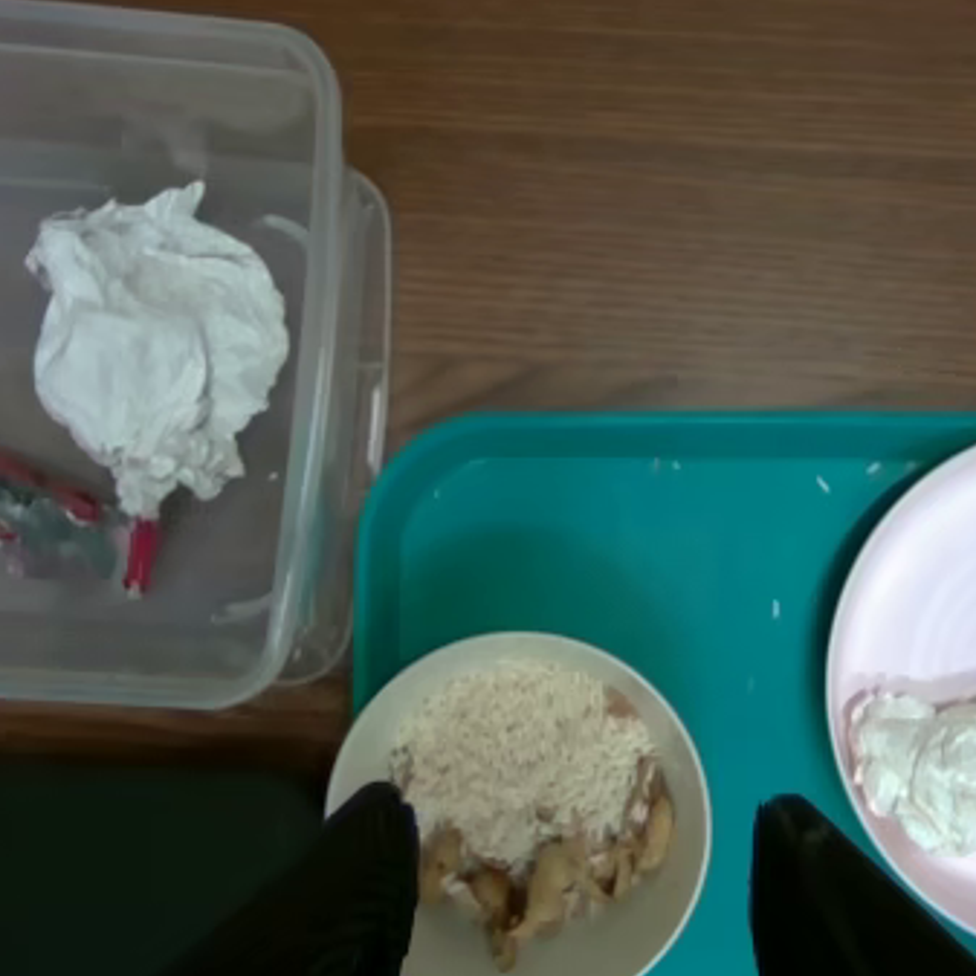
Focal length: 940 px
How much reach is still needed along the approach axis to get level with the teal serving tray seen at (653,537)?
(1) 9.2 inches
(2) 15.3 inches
1

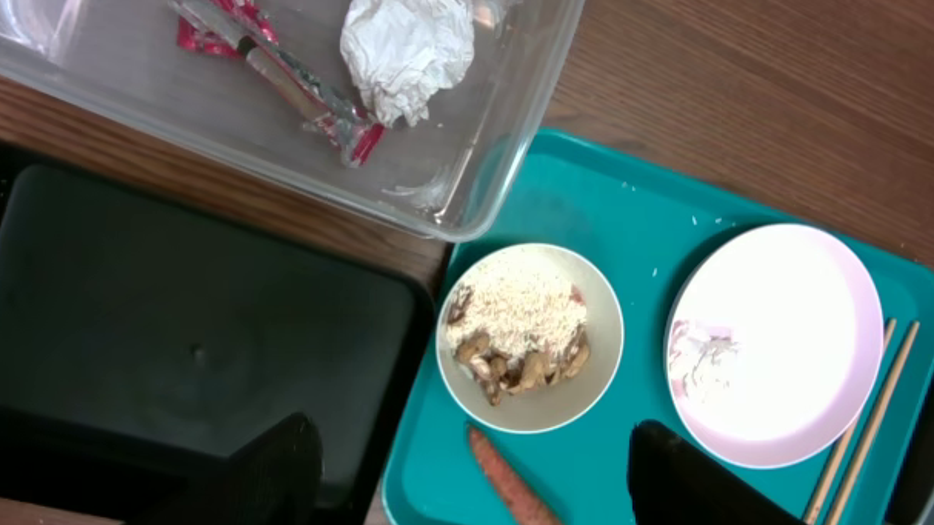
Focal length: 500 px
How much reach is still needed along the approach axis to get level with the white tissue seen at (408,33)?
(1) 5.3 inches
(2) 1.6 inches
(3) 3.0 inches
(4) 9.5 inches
4

